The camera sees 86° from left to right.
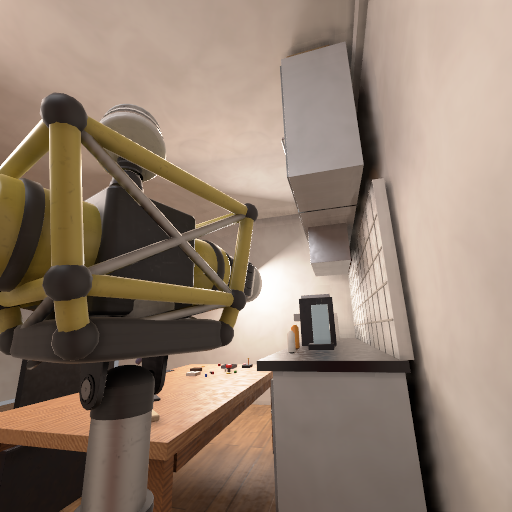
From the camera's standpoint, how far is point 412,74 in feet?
3.19

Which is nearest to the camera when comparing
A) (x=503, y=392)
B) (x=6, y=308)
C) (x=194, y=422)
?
(x=6, y=308)

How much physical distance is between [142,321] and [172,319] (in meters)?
0.06

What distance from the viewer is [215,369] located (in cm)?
252.5

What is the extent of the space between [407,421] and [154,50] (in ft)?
8.65

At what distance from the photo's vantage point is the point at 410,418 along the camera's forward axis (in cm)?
116.9

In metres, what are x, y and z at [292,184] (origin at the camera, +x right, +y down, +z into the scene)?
(0.228, -0.446, 1.712)

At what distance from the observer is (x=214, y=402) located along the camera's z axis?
1356 millimetres

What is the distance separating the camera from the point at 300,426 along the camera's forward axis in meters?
1.27

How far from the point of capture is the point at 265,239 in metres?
4.74

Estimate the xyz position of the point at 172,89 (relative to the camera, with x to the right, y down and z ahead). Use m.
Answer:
(-0.677, -1.349, 2.223)

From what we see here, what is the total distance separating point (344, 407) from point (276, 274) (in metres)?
3.31

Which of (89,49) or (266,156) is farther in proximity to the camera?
(266,156)

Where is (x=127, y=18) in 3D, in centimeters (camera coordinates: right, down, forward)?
(-80.3, -148.3, 171.4)

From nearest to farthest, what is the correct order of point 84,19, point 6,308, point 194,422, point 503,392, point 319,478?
point 6,308
point 503,392
point 194,422
point 319,478
point 84,19

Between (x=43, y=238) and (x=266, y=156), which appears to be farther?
(x=266, y=156)

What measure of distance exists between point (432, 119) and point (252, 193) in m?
3.20

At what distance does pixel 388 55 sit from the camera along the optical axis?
1.24 meters

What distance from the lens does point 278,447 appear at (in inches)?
50.28

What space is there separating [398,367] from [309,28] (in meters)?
2.09

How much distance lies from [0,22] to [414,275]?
9.202ft

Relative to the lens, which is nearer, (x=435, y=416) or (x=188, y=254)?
(x=188, y=254)

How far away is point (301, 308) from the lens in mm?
2518
